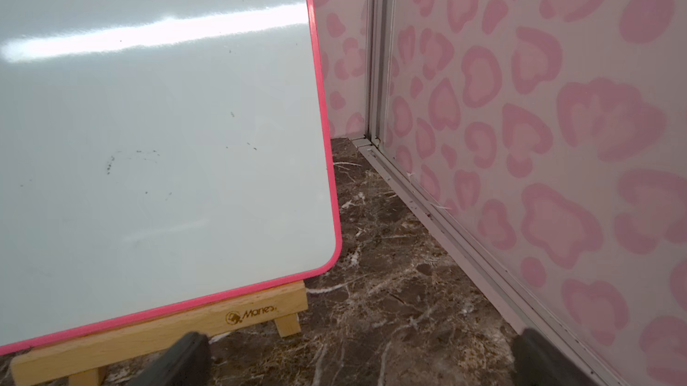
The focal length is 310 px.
To bring the fingertips to the wooden easel seen at (79, 359), the gripper must move 0.189 metres to the left, 0.113 metres down and 0.072 metres forward.
